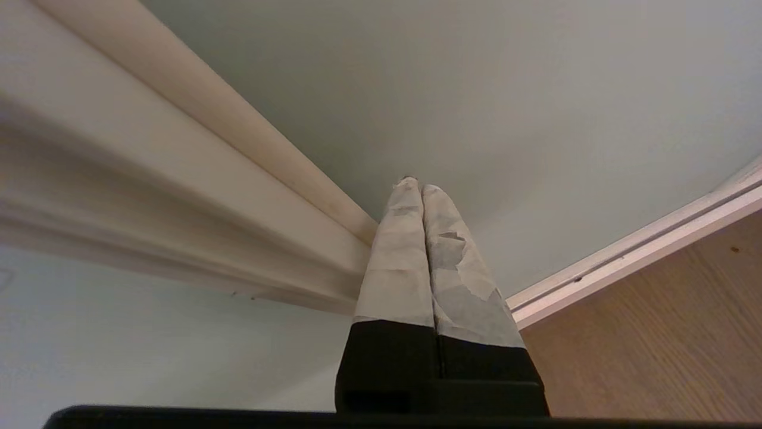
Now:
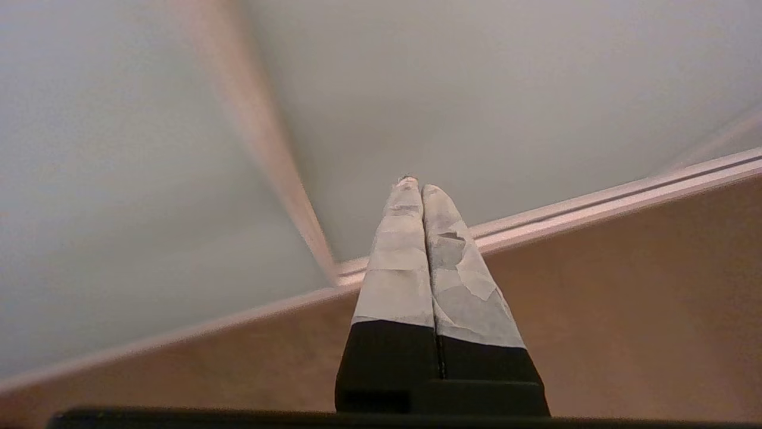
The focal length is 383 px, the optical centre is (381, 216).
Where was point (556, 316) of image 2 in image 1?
[642, 379]
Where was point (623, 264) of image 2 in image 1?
[732, 290]
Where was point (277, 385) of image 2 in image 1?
out of view
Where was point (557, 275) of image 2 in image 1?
[633, 322]
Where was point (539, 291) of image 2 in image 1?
[612, 348]
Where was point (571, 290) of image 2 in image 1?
[658, 340]
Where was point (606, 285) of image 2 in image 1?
[711, 325]
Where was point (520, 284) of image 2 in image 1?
[584, 342]
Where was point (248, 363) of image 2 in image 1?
out of view
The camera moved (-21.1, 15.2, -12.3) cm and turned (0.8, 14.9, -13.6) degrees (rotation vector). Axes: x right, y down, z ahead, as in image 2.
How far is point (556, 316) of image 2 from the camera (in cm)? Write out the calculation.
Match in image 1: (642, 379)
Lens distortion: small
Without the rotation = (642, 379) rotated by (-0.8, -14.9, 13.6) degrees = (478, 406)
Shift in y = 406 − 316 = 90 px
Pixels from centre = 406 − 216 = 190 px
Depth = (focal length × move down − pixels from centre × move ahead) / shift = (383 × 15.2 − 190 × (-12.3)) / 90 = (5821.6 − (-2337)) / 90 = 8158.6 / 90 = 90.7 cm
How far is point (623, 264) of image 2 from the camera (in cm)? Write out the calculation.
Match in image 1: (732, 290)
Lens distortion: small
Without the rotation = (732, 290) rotated by (-0.8, -14.9, 13.6) degrees = (561, 340)
Shift in y = 340 − 264 = 76 px
Pixels from centre = 340 − 216 = 124 px
Depth = (focal length × move down − pixels from centre × move ahead) / shift = (383 × 15.2 − 124 × (-12.3)) / 76 = (5821.6 − (-1525.2)) / 76 = 7346.8 / 76 = 96.7 cm
